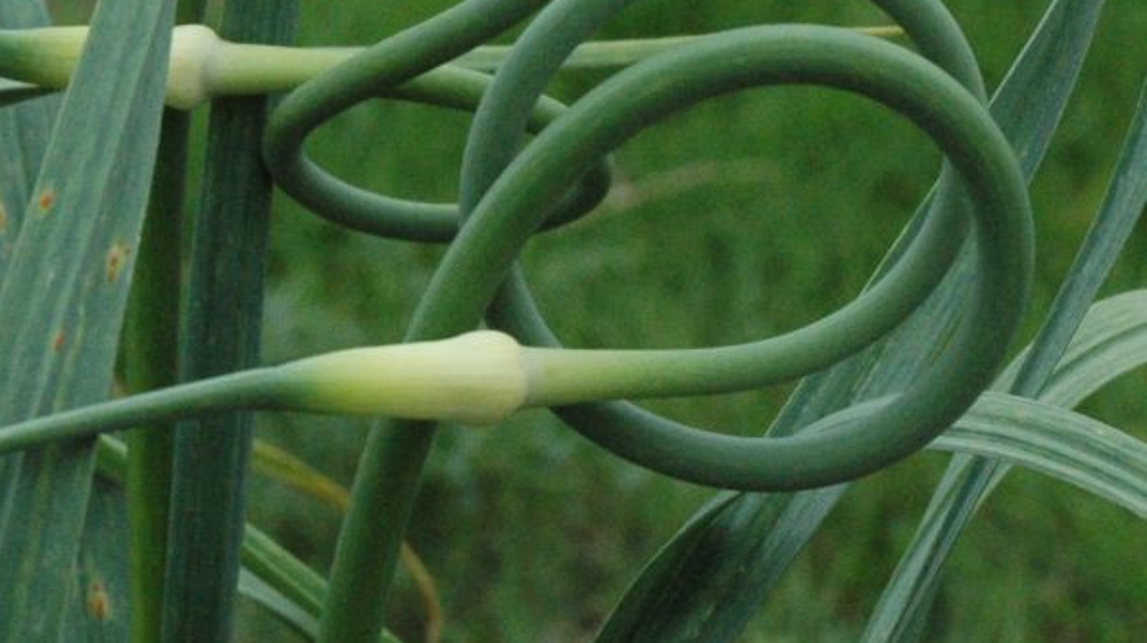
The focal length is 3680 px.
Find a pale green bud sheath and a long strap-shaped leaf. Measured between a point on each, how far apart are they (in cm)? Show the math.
Pale green bud sheath: pixel (415, 381), depth: about 56.6 cm
Long strap-shaped leaf: pixel (50, 494), depth: about 57.8 cm
Offset in the image plane: about 6.0 cm
Depth offset = 57.8 - 56.6 = 1.2 cm
Total distance = sqrt(offset in the image plane^2 + depth offset^2) = sqrt(6.0^2 + 1.2^2) = 6.1 cm
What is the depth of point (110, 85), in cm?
57.6
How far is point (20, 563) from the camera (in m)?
0.576
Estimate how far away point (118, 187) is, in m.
0.575
